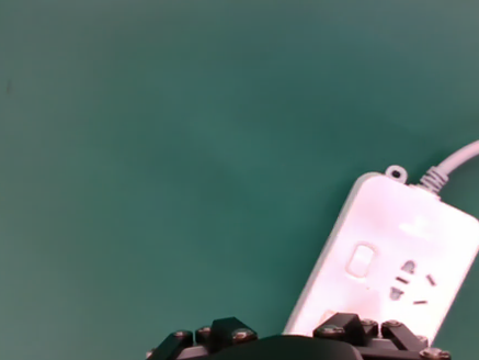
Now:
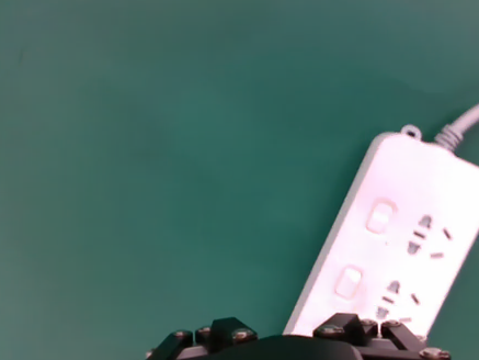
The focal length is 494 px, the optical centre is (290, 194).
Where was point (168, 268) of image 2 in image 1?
[149, 304]
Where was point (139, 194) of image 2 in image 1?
[121, 230]
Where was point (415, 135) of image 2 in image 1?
[401, 175]
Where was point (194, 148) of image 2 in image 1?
[177, 185]
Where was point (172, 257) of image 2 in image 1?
[153, 293]
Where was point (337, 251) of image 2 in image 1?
[317, 295]
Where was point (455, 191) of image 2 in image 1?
[439, 236]
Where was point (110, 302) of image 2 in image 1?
[90, 337]
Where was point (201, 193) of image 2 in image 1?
[183, 230]
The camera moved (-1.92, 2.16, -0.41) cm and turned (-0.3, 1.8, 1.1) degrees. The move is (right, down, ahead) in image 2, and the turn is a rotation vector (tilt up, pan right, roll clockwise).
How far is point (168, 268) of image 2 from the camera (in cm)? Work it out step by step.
In image 1: (149, 304)
Lens distortion: small
Without the rotation = (149, 304) rotated by (0.3, -1.8, -1.1) degrees = (134, 305)
Disparity in y = 305 - 268 = 37 px
Pixels from centre = 305 - 194 = 111 px
Depth = (focal length * move down - pixels from centre * move ahead) / disparity = (494 * 2.16 - 111 * (-0.41)) / 37 = (1067.04 - (-45.51)) / 37 = 1112.55 / 37 = 30.1 cm
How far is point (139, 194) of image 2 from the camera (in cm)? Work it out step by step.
In image 1: (121, 230)
Lens distortion: small
Without the rotation = (121, 230) rotated by (0.3, -1.8, -1.1) degrees = (104, 231)
Disparity in y = 231 - 194 = 37 px
Pixels from centre = 231 - 194 = 37 px
Depth = (focal length * move down - pixels from centre * move ahead) / disparity = (494 * 2.16 - 37 * (-0.41)) / 37 = (1067.04 - (-15.17)) / 37 = 1082.21 / 37 = 29.2 cm
